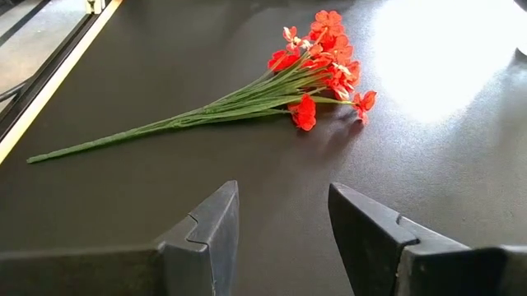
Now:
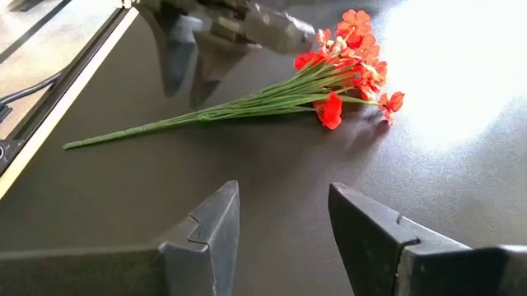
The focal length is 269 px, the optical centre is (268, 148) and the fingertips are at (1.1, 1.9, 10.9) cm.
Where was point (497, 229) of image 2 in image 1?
[468, 222]
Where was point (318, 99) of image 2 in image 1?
[292, 100]
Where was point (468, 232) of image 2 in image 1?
[441, 226]
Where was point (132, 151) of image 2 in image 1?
[102, 162]
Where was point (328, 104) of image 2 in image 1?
[302, 105]
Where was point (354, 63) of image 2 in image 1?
[327, 64]
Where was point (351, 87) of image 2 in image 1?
[323, 88]
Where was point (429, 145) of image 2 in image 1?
[402, 143]
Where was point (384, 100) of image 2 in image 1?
[357, 100]
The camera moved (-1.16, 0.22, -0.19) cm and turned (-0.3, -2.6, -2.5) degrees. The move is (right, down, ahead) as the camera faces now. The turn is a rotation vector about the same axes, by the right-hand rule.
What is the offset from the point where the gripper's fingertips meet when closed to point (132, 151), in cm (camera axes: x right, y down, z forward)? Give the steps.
Match in image 1: (102, 162)
Lens distortion: small, but there's too little parallax to triangulate reliably
Depth by eye ≈ 23.5 cm
Right of the camera = (x - centre x) * depth / focal length = (132 - 268) * 23.5 / 269 = -11.9 cm
Down from the camera = (y - centre y) * depth / focal length = (151 - 148) * 23.5 / 269 = 0.3 cm
Offset = (right, down, depth) - fingertips = (-11.9, 0.3, 23.5) - (1.1, 1.9, 10.9) = (-13.0, -1.6, 12.6) cm
Would the fingertips close on that exact spot? no
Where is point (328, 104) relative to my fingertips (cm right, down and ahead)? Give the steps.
Match in image 1: (302, 105)
Lens distortion: small
With the camera's turn undone = (302, 105) rotated by (0.3, 2.6, 2.5) degrees = (316, 105)
Parallax in x = 316 - 328 = -12 px
Pixels from centre = 316 - 268 = 48 px
Depth = (focal length * move right - pixels from centre * move ahead) / parallax = (269 * (-1.16) - 48 * (-0.19)) / (-12) = (-312.04 - (-9.12)) / (-12) = -302.92 / (-12) = 25.2 cm
Right of the camera = (x - centre x) * depth / focal length = (328 - 268) * 25.2 / 269 = 5.6 cm
Down from the camera = (y - centre y) * depth / focal length = (104 - 148) * 25.2 / 269 = -4.1 cm
Offset = (right, down, depth) - fingertips = (5.6, -4.1, 25.2) - (1.1, 1.9, 10.9) = (4.5, -6.0, 14.3) cm
Would the fingertips close on that exact spot? no
